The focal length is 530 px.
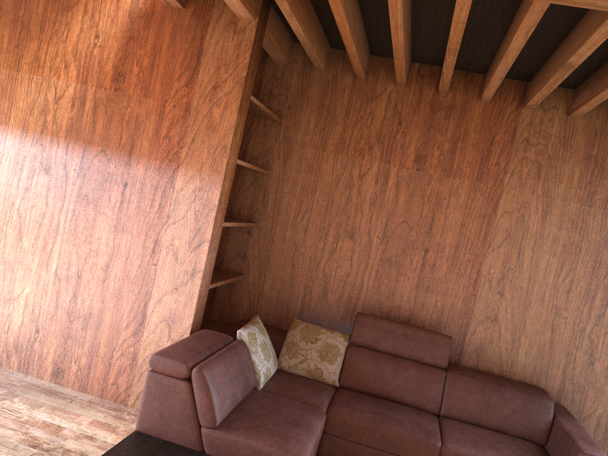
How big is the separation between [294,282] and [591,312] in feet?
6.39

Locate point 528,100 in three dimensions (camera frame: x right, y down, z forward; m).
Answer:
(1.35, -0.82, 3.29)

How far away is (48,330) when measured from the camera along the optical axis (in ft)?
10.3

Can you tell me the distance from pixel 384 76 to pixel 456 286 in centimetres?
150

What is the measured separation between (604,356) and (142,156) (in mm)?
3102

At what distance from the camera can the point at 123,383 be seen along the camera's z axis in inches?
120

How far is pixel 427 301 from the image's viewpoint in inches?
140

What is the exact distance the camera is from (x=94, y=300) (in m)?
3.08

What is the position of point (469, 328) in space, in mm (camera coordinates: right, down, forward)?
(1046, 645, 3501)

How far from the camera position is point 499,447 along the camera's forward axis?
2.86m

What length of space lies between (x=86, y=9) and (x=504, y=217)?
2.88 m

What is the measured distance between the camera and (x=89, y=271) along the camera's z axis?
308 centimetres

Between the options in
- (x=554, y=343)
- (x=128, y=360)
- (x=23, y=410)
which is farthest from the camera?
(x=554, y=343)

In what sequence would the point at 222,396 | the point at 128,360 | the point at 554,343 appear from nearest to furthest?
the point at 222,396, the point at 128,360, the point at 554,343

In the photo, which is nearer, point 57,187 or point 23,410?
point 23,410

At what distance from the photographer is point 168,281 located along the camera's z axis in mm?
2993

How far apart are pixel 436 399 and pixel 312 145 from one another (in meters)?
1.86

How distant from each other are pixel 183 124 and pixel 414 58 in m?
1.58

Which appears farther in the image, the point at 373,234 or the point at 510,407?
the point at 373,234

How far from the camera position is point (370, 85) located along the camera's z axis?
3.61 meters

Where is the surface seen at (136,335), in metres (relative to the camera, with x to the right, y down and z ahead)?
(-1.01, 0.60, 3.03)

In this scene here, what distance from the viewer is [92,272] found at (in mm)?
3080

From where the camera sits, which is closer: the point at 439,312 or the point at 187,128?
the point at 187,128
